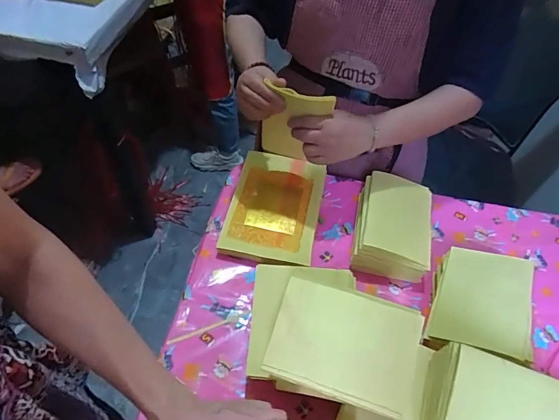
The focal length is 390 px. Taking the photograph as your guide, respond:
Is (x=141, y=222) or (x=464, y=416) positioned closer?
(x=464, y=416)

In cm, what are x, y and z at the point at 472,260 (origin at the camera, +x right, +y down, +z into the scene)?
(29.9, 7.8, 60.6)

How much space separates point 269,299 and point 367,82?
1.338 feet

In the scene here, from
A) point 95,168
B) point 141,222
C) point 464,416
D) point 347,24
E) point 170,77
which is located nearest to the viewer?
point 464,416

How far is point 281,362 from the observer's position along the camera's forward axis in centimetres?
45.0

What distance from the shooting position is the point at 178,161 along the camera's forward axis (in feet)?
5.773

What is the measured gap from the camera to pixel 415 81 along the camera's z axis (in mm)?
691

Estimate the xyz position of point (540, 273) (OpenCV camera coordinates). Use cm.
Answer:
(46.3, 11.2, 69.2)

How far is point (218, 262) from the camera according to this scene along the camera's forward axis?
2.205 ft

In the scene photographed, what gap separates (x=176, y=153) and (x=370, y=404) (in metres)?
1.563

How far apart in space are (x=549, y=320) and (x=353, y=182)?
40.6 centimetres

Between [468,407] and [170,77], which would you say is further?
[170,77]

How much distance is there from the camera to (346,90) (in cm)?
71.3

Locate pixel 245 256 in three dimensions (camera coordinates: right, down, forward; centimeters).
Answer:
(-5.8, 8.0, 67.8)

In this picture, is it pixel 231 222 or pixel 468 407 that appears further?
pixel 231 222

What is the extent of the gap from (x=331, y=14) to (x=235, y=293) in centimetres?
49.2

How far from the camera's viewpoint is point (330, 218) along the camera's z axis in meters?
0.738

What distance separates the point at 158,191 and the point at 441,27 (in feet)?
4.136

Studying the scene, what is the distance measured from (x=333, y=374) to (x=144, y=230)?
1.198m

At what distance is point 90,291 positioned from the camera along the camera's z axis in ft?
1.215

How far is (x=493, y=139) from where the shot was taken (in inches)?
51.02

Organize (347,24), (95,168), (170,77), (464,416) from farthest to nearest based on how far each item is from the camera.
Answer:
1. (170,77)
2. (95,168)
3. (347,24)
4. (464,416)

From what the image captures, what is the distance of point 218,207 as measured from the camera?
2.409 feet
